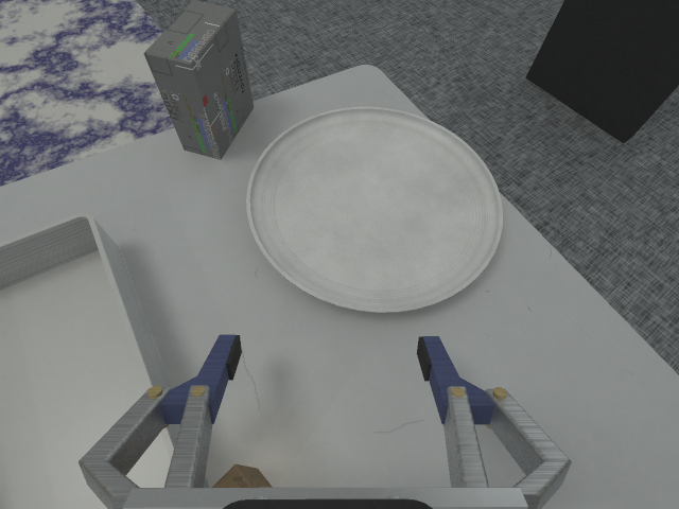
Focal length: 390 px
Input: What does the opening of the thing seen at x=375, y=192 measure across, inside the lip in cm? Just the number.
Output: 15.9
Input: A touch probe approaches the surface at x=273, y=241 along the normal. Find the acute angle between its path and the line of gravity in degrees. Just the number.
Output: 21
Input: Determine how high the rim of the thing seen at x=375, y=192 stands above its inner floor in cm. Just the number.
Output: 0.9
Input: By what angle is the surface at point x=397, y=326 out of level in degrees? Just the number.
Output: 0
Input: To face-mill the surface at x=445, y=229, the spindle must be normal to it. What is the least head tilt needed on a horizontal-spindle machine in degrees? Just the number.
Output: 90
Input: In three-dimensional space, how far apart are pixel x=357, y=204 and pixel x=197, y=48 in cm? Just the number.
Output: 12.8
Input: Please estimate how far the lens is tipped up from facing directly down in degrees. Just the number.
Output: 30
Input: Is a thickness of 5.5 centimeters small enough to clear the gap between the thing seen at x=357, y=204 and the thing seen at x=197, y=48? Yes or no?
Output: No.
